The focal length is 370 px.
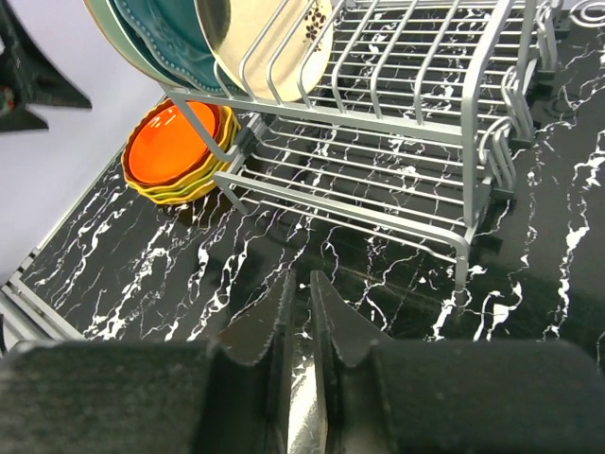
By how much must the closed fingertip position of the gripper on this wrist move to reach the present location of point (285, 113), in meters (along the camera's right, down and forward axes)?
(-0.016, -0.115, 0.152)

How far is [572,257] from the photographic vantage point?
35.8 cm

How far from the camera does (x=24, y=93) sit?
0.36m

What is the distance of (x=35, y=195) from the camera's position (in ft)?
2.24

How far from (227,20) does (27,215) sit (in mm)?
615

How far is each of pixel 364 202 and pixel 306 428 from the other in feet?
0.86

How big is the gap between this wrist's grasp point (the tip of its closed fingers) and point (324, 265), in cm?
29.7

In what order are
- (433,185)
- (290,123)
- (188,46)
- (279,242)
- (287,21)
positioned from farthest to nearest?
1. (290,123)
2. (279,242)
3. (433,185)
4. (287,21)
5. (188,46)

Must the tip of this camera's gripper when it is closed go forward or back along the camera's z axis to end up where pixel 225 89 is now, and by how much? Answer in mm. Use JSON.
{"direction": "forward", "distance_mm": 163}

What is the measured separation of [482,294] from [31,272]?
685mm

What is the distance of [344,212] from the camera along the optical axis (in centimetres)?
37.8

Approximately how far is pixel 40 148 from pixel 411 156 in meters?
0.65

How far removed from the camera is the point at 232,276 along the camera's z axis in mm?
480

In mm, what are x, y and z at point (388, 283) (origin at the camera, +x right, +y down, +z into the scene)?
(90, 57, 408)

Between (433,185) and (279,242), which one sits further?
(279,242)

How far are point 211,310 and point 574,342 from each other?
38.4 centimetres

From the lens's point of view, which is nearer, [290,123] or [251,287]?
[251,287]

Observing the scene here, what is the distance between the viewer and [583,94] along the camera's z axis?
1.441ft

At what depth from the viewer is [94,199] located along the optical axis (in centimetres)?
65.5

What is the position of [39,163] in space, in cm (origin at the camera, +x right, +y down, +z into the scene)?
(-49.0, -12.5, 67.1)

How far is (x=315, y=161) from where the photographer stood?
1.728 ft

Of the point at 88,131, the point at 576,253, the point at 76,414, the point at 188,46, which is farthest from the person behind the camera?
the point at 88,131

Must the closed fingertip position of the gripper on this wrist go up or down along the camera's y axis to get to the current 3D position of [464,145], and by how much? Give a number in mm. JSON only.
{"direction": "up", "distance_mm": 72}

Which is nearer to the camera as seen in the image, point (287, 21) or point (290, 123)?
point (287, 21)

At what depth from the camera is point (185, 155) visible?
0.54 meters

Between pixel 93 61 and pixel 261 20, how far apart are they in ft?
1.76

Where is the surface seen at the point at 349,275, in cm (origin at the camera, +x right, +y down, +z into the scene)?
(4.9, 5.1, 42.7)
